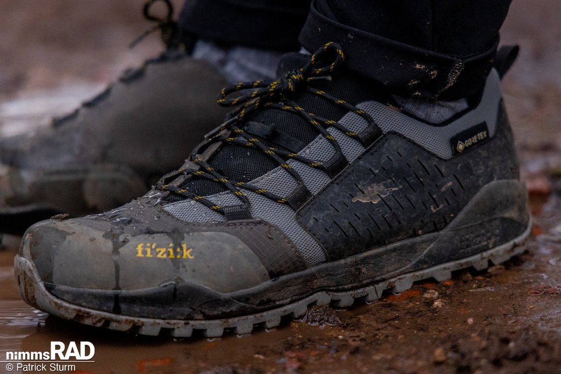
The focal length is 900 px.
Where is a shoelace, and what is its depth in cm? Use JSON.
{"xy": [272, 101], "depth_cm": 52.2}
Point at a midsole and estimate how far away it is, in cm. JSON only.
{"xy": [93, 314], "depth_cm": 45.9}
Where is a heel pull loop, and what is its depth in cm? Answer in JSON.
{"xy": [505, 59], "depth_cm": 57.3}
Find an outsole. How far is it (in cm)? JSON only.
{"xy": [245, 321], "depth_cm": 47.7}
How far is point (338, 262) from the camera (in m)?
0.50
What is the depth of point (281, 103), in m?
0.52
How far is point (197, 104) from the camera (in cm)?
67.0
